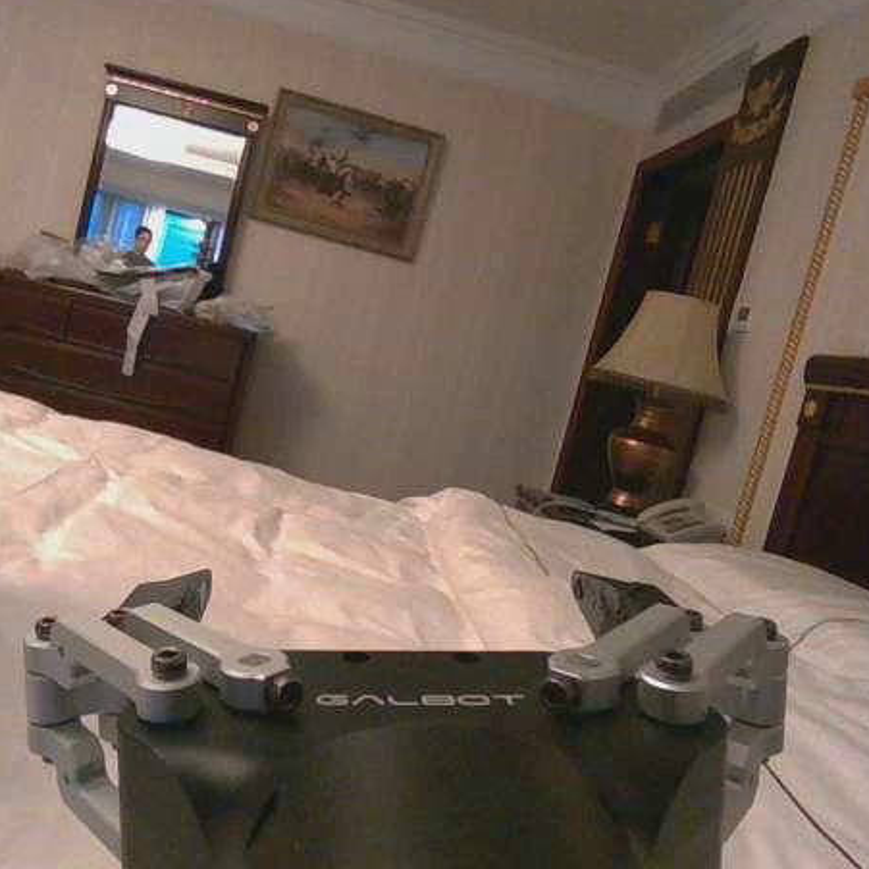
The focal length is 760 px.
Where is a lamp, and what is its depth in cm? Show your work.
Position in the image: (663, 357)
Edge pixels: (607, 455), (718, 304)
Apparent size = √((718 − 607)² + (455 − 304)²) = 187 px
Physical size ≈ 59.4 cm
Depth = focal length × physical size / apparent size = 760 × 59.4 / 187 = 241.4 cm
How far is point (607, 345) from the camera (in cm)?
367.9
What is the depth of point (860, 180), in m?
2.096
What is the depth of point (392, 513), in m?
1.688
